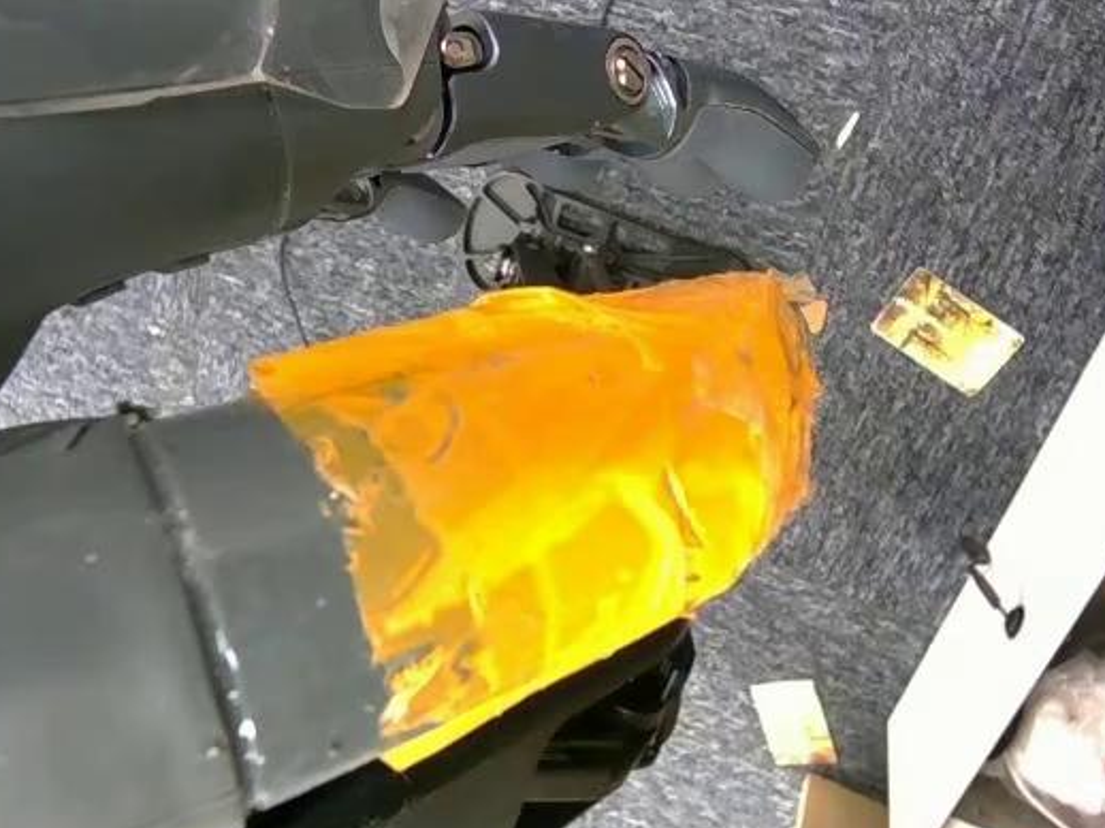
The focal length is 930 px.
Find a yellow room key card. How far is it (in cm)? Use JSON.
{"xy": [933, 321], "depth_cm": 63.0}
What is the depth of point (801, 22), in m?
0.59
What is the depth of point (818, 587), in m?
0.74
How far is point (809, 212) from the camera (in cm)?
63.0
